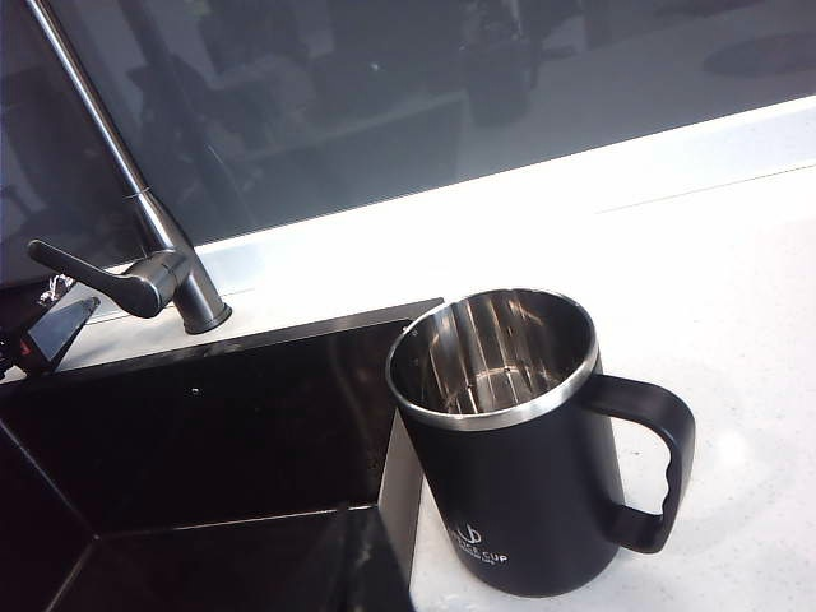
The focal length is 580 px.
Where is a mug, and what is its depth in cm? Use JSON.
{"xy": [515, 440], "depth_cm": 20.0}
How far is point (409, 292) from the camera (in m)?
0.519
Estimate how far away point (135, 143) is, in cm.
57.8
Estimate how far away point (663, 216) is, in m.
0.510
